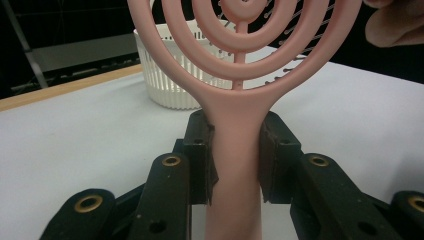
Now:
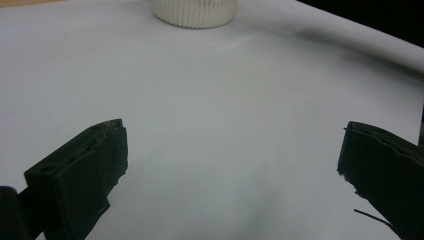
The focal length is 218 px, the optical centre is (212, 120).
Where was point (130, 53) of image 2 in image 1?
[111, 152]
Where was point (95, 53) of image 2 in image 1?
[74, 156]
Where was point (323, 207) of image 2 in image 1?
out of view
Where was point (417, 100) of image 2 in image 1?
out of view
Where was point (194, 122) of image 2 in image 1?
out of view
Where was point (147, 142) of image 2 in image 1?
out of view
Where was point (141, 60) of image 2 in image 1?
[120, 161]
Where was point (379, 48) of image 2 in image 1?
[418, 107]
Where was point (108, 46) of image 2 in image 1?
[91, 145]
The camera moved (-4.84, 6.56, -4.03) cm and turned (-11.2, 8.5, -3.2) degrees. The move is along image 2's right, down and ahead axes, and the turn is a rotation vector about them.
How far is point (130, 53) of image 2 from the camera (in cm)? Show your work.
Same point in image 1: (111, 152)
Lens distortion: small
Without the rotation = (111, 152) rotated by (11.2, -8.5, 3.2) degrees = (69, 103)
Disparity in x = 69 − 130 = -61 px
Pixels from centre = 69 − 212 = -143 px
Depth = (focal length × move right − pixels from centre × move ahead) ÷ disparity = (218 × (-4.84) − (-143) × (-4.03)) ÷ (-61) = (-1055.12 − 576.29) ÷ (-61) = -1631.41 ÷ (-61) = 26.7 cm
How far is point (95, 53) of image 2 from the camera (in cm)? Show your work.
Same point in image 1: (74, 156)
Lens distortion: small
Without the rotation = (74, 156) rotated by (11.2, -8.5, 3.2) degrees = (25, 105)
Disparity in x = 25 − 95 = -70 px
Pixels from centre = 25 − 212 = -187 px
Depth = (focal length × move right − pixels from centre × move ahead) ÷ disparity = (218 × (-4.84) − (-187) × (-4.03)) ÷ (-70) = (-1055.12 − 753.61) ÷ (-70) = -1808.73 ÷ (-70) = 25.8 cm
